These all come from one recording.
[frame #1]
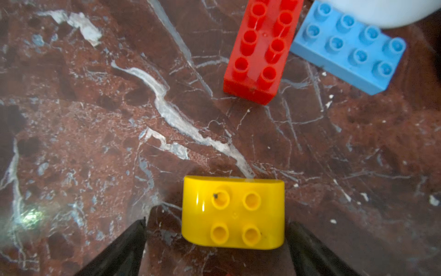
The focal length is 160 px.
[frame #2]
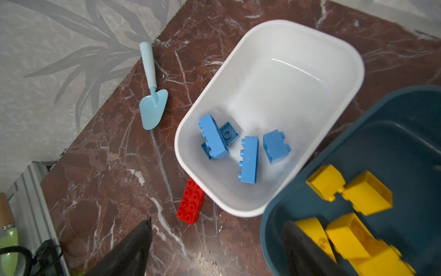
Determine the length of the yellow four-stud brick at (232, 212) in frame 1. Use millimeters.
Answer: 59 millimeters
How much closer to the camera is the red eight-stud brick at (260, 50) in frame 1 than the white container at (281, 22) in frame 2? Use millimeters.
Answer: 129 millimeters
